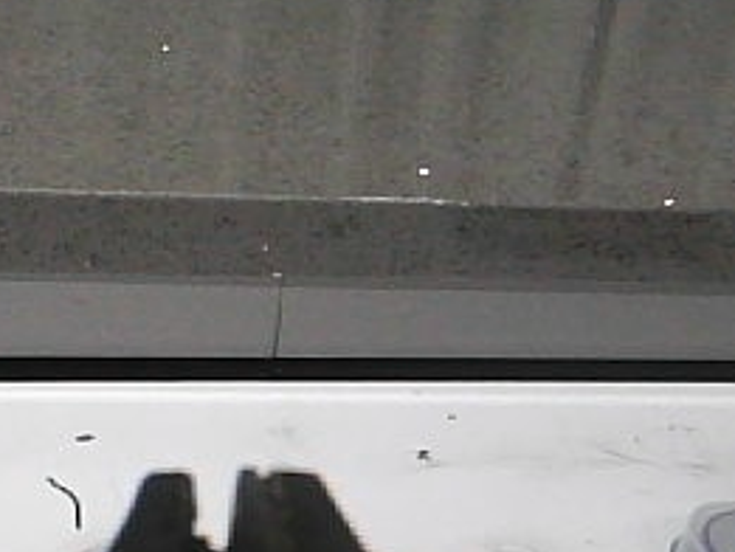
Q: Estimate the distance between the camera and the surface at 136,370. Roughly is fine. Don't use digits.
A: Six hundred twenty-six millimetres.
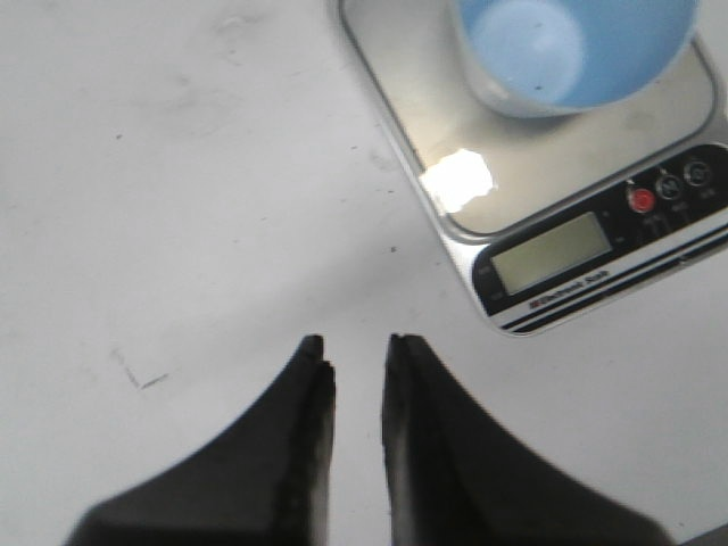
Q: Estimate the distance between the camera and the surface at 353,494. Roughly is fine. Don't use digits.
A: Three hundred ten millimetres.
